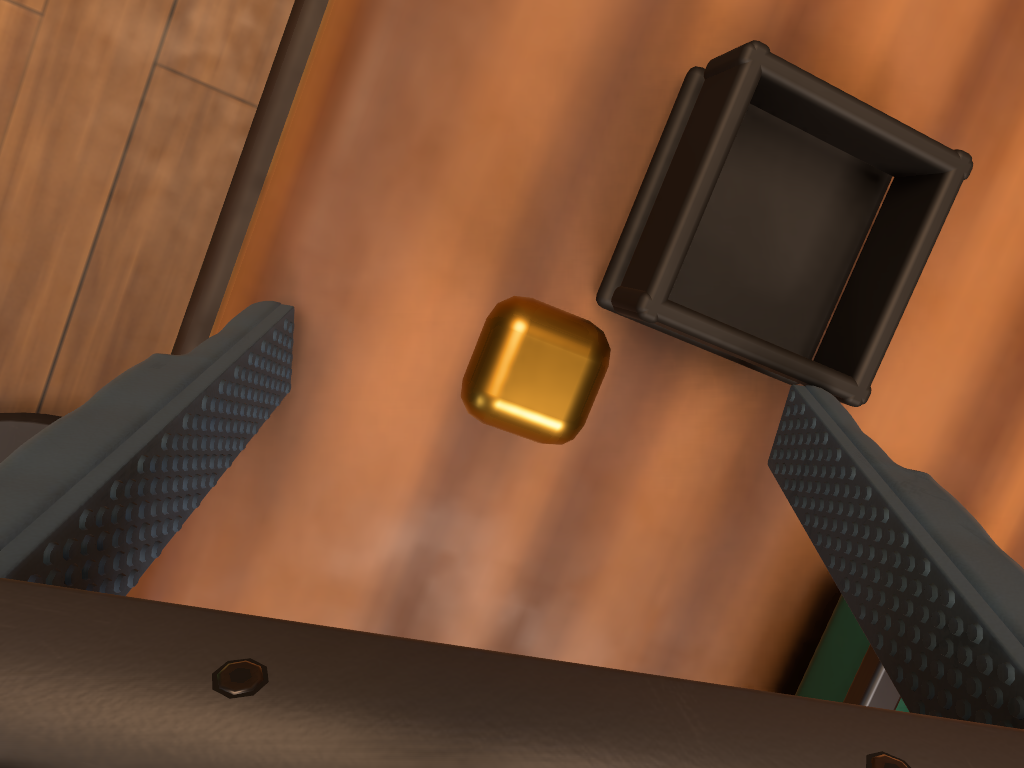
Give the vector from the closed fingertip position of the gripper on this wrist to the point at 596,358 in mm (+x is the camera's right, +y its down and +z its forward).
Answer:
(12, -6, -36)

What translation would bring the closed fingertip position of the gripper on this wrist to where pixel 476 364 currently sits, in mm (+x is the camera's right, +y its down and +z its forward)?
(-14, -5, -37)

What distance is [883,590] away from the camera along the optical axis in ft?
0.47

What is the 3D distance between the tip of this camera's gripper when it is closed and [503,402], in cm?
4.0

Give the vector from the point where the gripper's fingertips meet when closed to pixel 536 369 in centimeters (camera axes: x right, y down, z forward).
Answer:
(-0.1, -0.4, -3.9)

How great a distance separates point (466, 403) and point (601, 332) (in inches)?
1.34

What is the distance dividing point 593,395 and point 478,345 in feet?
0.09

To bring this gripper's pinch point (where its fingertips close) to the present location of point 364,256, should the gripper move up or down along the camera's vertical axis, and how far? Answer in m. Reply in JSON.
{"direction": "up", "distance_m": 0.035}

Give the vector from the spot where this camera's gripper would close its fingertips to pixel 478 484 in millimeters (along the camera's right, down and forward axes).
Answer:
(-16, 29, 22)

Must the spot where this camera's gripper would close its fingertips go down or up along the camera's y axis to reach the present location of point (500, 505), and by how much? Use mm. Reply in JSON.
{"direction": "down", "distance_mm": 35}

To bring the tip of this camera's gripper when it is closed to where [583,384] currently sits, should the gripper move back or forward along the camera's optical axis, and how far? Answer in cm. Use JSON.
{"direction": "back", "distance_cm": 3.6}

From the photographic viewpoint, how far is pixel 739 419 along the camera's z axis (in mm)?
244

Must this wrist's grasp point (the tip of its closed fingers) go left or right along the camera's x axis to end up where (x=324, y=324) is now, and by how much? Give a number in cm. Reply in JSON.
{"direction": "left", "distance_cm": 5.7}

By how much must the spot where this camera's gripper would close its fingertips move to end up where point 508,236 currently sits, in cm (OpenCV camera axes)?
(-0.8, -4.2, 1.1)

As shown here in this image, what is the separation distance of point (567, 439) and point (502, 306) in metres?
0.03

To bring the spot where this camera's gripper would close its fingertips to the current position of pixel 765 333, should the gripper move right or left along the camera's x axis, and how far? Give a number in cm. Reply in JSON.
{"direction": "right", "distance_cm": 6.7}

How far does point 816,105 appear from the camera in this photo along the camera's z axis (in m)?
0.19

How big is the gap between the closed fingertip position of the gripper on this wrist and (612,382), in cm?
3.4

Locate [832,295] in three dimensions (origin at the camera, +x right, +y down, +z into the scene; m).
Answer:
(0.094, -0.026, 0.232)

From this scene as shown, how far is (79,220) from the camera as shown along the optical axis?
38.98 inches
